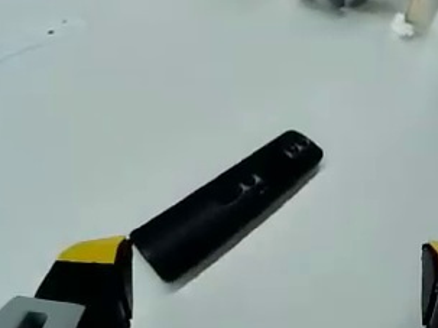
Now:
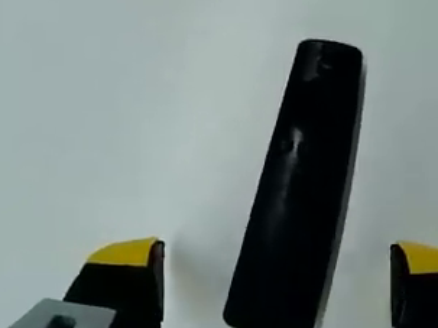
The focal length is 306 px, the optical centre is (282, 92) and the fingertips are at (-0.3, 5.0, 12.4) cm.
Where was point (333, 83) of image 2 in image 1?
[290, 157]
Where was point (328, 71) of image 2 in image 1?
[296, 155]
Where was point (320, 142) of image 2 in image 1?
[262, 192]
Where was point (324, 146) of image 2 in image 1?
[261, 196]
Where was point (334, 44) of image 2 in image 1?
[309, 141]
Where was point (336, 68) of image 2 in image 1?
[298, 150]
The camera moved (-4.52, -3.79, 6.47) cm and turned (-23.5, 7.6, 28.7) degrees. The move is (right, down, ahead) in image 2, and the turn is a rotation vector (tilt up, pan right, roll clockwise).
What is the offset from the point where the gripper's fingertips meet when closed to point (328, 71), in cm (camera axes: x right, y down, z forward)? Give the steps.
Same point in image 1: (296, 155)
Lens distortion: small
Corrected for the turn = (296, 155) rotated by (23.5, -7.6, -28.7) degrees = (254, 28)
Shift in x = 254 - 328 = -74 px
Pixels from centre = 254 - 282 = -28 px
Depth = (focal length · move right - pixels from centre · move ahead) / shift = (306 · (-4.52) - (-28) · 6.47) / (-74) = (-1383.12 - (-181.16)) / (-74) = -1201.96 / (-74) = 16.2 cm
Right of the camera = (x - centre x) · depth / focal length = (328 - 282) · 16.2 / 306 = 2.4 cm
Down from the camera = (y - centre y) · depth / focal length = (71 - 92) · 16.2 / 306 = -1.1 cm
From the fingertips = (right, down, depth) - fingertips = (2.4, -1.1, 16.2) - (-0.3, 5.0, 12.4) = (2.7, -6.1, 3.8) cm
If I closed now, would that point be between the fingertips? no
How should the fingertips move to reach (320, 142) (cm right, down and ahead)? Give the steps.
Same point in image 1: (262, 192)
Lens distortion: small
Corrected for the turn = (262, 192) rotated by (23.5, -7.6, -28.7) degrees = (242, 76)
Shift in x = 242 - 320 = -78 px
Pixels from centre = 242 - 282 = -40 px
Depth = (focal length · move right - pixels from centre · move ahead) / shift = (306 · (-4.52) - (-40) · 6.47) / (-78) = (-1383.12 - (-258.8)) / (-78) = -1124.32 / (-78) = 14.4 cm
Right of the camera = (x - centre x) · depth / focal length = (320 - 282) · 14.4 / 306 = 1.8 cm
Down from the camera = (y - centre y) · depth / focal length = (142 - 92) · 14.4 / 306 = 2.4 cm
From the fingertips = (right, down, depth) - fingertips = (1.8, 2.4, 14.4) - (-0.3, 5.0, 12.4) = (2.1, -2.6, 2.0) cm
If I closed now, would that point be between the fingertips? no
